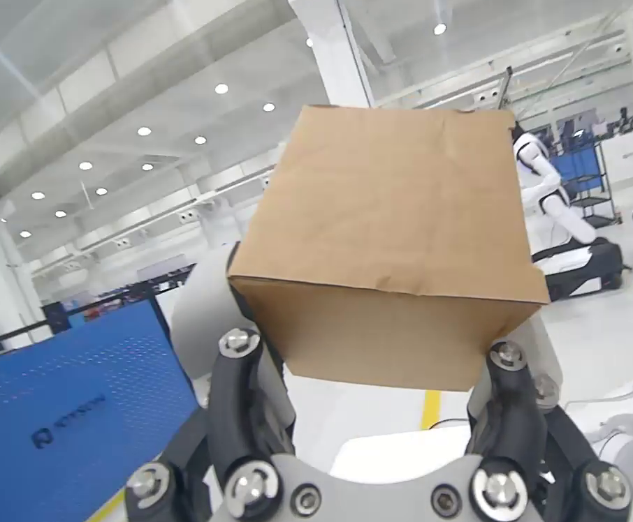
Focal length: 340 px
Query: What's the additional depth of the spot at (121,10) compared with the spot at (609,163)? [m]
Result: 1.96 m
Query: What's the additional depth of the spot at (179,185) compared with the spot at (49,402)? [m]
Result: 6.51 m
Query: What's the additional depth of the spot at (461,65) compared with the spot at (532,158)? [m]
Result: 4.21 m
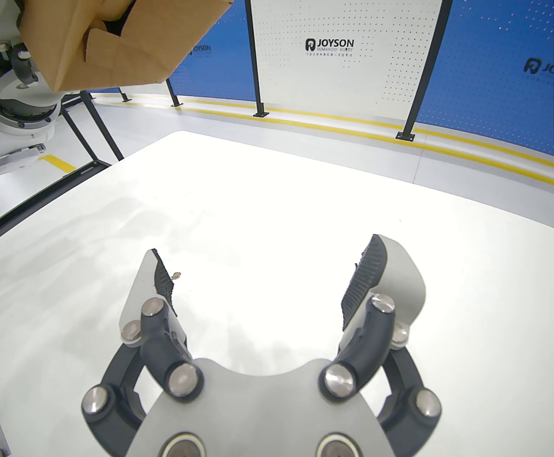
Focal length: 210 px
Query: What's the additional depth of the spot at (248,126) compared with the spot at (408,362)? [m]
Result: 2.07 m
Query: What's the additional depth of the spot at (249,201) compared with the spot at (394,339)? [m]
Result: 0.30 m
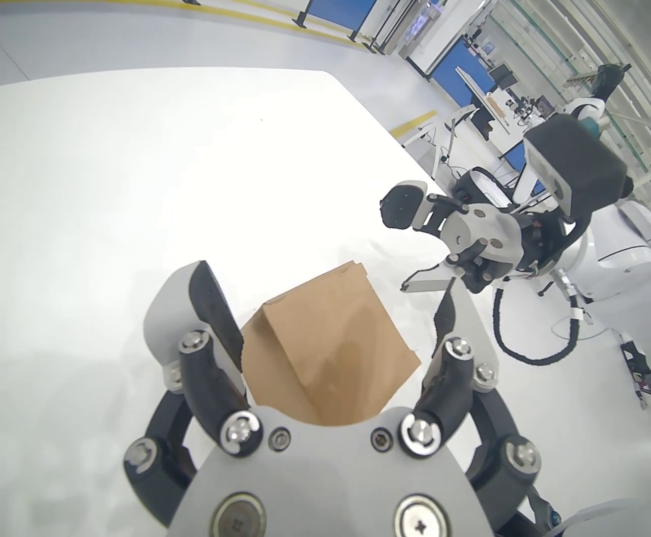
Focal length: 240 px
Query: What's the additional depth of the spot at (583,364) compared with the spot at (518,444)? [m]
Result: 2.36 m
